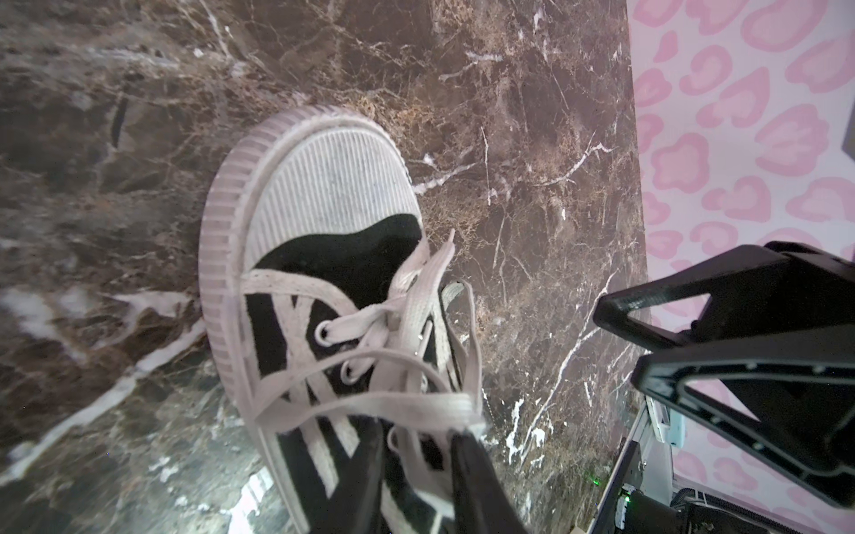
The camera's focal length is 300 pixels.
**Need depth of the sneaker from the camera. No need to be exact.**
4 in

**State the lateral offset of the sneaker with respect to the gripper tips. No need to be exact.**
Left 1 in

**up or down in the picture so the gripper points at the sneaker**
Up

